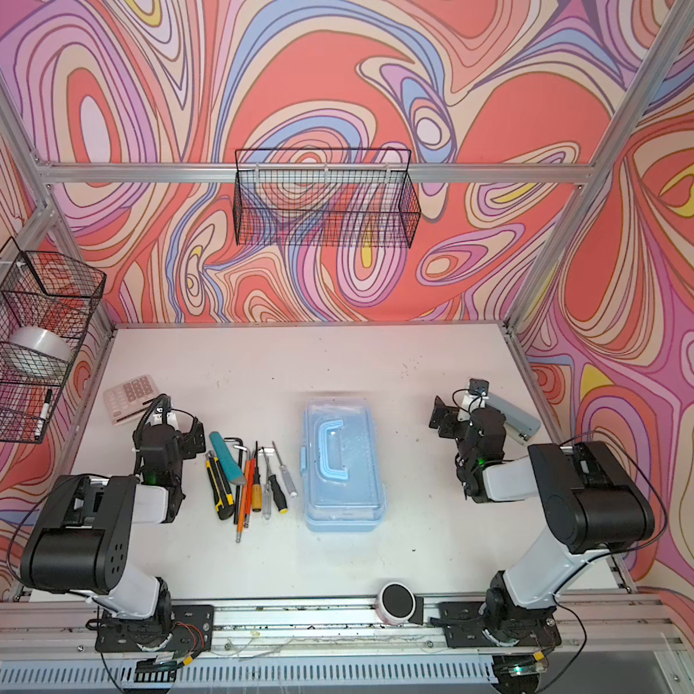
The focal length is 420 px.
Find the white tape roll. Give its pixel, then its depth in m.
(42, 355), 0.713 m
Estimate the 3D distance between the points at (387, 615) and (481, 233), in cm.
89.0
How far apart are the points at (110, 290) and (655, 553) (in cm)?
136.2
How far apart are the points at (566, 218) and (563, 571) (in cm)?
82.3
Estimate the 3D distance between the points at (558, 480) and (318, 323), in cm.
84.1
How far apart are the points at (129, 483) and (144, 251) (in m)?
0.75
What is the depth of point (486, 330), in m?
1.27
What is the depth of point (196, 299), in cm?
121.8
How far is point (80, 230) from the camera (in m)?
1.03
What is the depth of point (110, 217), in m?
1.01
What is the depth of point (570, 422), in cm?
102.7
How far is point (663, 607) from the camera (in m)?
0.77
